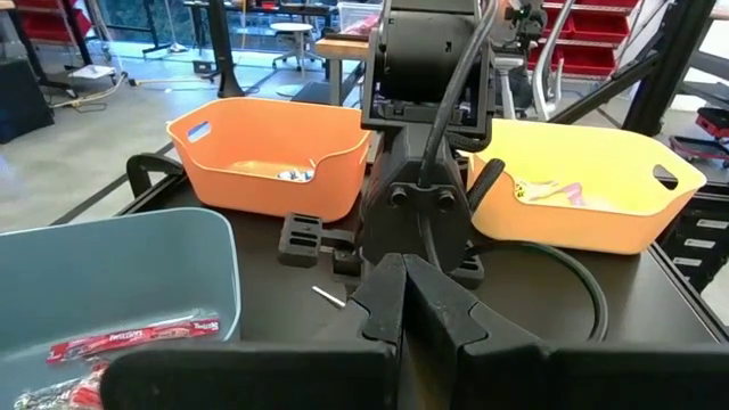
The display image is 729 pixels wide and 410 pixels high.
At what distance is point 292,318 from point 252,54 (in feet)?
15.738

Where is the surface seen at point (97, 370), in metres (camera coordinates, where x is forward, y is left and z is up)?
(0.328, 0.243, -0.145)

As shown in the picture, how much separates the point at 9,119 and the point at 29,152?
0.526 metres

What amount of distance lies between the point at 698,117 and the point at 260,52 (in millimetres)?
4577

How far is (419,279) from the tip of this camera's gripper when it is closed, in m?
0.024

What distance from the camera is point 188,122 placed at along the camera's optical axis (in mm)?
553

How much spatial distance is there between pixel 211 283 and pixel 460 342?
36.1 cm

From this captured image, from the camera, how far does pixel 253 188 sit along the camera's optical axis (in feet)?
1.682

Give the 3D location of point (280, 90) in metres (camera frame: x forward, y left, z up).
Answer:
(3.725, 0.882, 1.200)

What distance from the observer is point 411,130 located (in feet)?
0.713

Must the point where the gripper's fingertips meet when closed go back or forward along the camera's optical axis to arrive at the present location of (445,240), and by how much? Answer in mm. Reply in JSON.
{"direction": "forward", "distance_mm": 90}

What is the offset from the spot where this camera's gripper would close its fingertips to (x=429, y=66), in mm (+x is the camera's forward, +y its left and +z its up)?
(116, -28, 107)

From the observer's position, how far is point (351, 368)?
0.113ft

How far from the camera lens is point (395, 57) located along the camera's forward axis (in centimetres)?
22.6

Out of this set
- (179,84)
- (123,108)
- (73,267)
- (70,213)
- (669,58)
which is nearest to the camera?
(73,267)

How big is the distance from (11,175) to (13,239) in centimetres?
270.4

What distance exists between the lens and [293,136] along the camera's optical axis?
644 millimetres

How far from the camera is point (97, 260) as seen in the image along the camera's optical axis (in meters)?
0.335

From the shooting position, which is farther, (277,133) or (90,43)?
(90,43)

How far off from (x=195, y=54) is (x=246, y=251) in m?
5.037

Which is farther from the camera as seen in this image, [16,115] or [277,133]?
[16,115]

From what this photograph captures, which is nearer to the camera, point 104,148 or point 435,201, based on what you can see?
point 435,201

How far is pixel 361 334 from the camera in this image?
6.1 cm

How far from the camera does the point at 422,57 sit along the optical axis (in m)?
0.225

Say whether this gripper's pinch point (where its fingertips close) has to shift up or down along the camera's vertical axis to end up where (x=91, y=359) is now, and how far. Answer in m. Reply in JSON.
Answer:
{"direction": "down", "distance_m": 0.119}

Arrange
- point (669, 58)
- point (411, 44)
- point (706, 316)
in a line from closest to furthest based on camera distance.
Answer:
point (411, 44)
point (706, 316)
point (669, 58)

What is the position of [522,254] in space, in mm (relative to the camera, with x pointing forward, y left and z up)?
(497, -208, -61)
